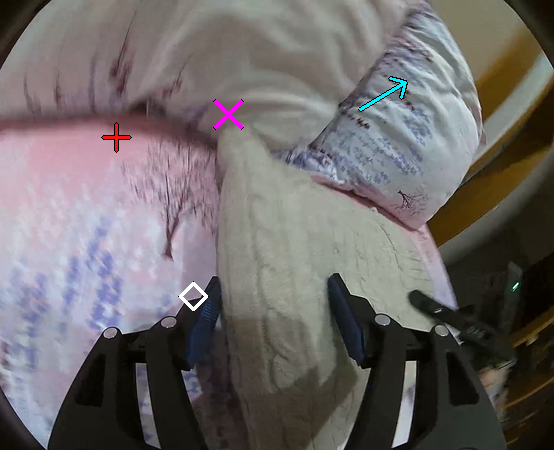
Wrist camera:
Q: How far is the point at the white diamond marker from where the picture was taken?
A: 0.114 m
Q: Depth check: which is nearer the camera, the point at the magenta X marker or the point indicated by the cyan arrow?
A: The point at the magenta X marker
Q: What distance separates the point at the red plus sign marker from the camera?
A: 0.132 m
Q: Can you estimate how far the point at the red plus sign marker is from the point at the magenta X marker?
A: 0.102 m
